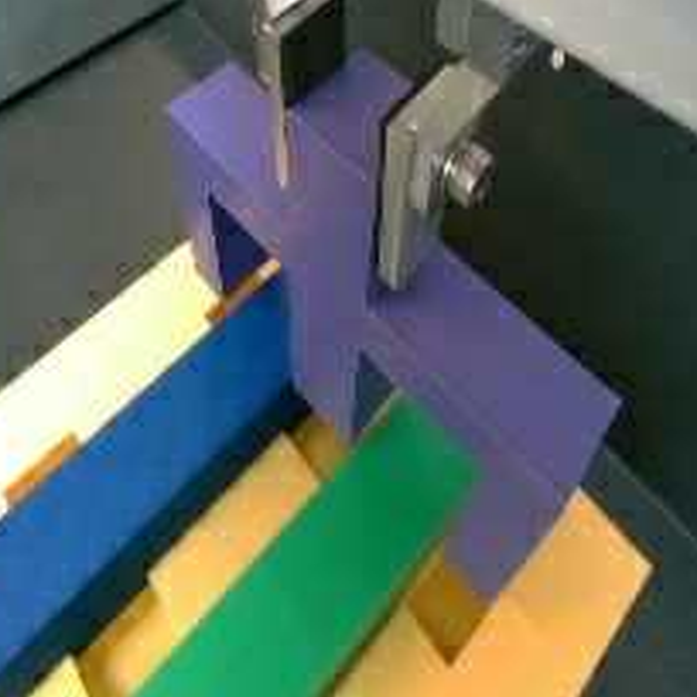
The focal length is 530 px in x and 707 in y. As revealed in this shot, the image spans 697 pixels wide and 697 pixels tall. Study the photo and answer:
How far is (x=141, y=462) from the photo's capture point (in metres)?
0.198

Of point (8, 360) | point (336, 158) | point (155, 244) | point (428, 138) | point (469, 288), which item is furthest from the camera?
point (155, 244)

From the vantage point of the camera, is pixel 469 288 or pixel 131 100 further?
pixel 131 100

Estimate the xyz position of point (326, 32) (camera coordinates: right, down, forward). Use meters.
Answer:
(-0.006, -0.060, 0.132)

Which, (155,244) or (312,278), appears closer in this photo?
(312,278)

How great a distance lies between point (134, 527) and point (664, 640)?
9.44 inches

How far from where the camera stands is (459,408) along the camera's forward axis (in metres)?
0.141

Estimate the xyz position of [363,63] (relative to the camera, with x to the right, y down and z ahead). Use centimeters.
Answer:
(0.4, -5.8, 14.3)

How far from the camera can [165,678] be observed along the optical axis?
170mm

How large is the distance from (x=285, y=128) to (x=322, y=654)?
4.90 inches

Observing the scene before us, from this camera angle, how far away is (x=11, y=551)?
183 mm

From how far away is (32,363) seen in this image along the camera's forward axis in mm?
305

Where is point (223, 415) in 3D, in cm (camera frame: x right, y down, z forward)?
(-4.9, 1.9, 20.7)

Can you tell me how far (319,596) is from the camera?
18.3cm

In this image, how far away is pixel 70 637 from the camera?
0.626ft

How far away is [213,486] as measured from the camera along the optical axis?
0.699ft

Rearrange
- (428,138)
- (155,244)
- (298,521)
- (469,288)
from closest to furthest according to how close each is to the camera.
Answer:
(428,138)
(469,288)
(298,521)
(155,244)

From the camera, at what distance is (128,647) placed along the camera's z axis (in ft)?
0.722

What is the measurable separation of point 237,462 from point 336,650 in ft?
0.231

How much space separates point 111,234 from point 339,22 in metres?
0.262

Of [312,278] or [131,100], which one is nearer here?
[312,278]

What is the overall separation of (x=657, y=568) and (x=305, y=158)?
24.1 centimetres

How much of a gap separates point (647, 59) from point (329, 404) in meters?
0.147
